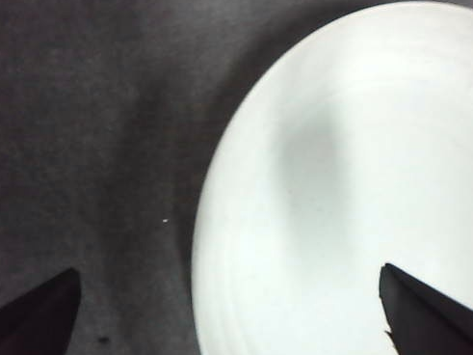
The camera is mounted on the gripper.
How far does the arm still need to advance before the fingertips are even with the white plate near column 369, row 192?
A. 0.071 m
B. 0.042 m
A.
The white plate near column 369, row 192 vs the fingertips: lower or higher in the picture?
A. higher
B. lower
A.
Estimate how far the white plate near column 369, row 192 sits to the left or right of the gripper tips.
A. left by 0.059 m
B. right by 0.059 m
B.
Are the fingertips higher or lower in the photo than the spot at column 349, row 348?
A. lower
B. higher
B.
